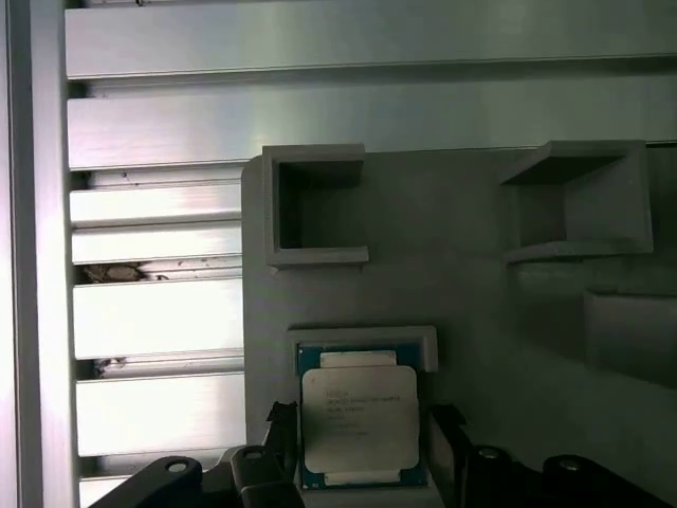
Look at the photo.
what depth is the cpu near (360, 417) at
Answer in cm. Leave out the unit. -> 15.4
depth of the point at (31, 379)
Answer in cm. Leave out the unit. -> 17.2
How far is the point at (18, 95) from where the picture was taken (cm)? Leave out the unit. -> 17.7
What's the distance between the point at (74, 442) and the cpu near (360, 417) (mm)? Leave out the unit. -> 120
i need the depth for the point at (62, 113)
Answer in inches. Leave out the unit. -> 7.0
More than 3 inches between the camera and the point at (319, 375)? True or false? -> True
